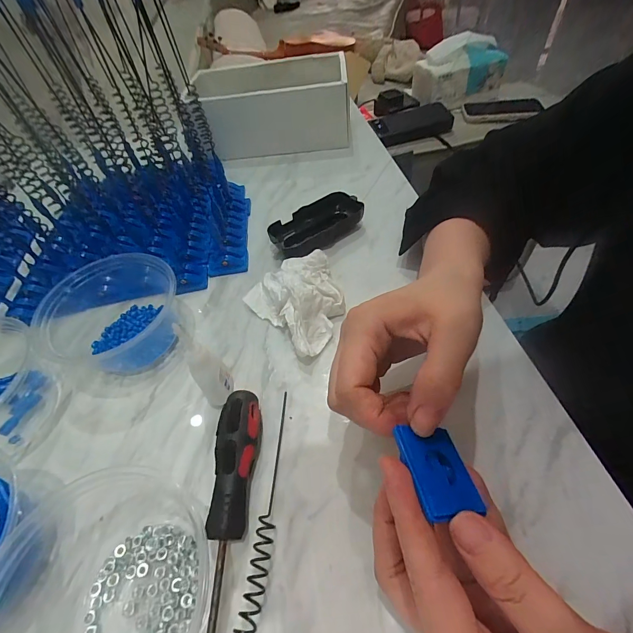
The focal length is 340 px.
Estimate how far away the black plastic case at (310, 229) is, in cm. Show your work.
Endpoints: (274, 245), (364, 204)
True size ≈ 11.2 cm
Size in the image = √((364 - 274)² + (245 - 204)²) = 99 px
Distance = focal length · true size / size in the image = 340 · 11.2 / 99 = 38.5 cm
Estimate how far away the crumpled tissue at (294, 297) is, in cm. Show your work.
Endpoints: (265, 273), (331, 337)
True size ≈ 8.6 cm
Size in the image = √((331 - 265)² + (337 - 273)²) = 92 px
Distance = focal length · true size / size in the image = 340 · 8.6 / 92 = 31.8 cm
